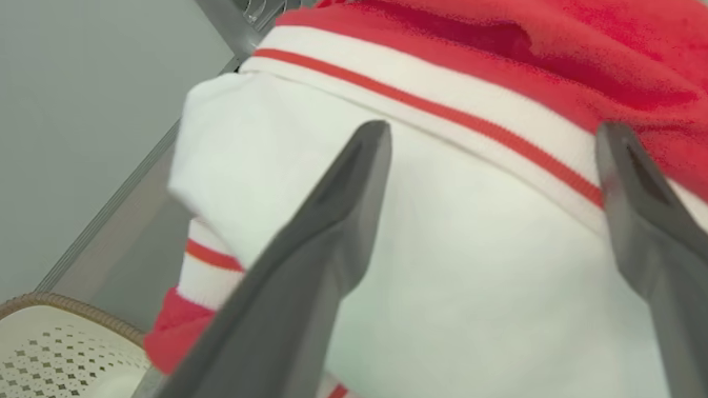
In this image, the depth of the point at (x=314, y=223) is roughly 8.6 centimetres.
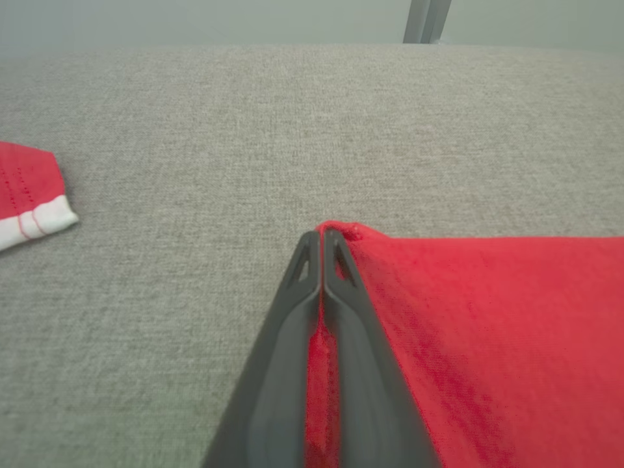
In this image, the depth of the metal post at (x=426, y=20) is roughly 49.2 centimetres.
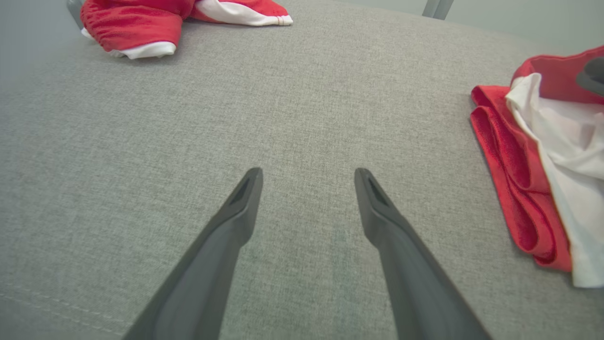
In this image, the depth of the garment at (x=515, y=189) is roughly 13.6 centimetres.
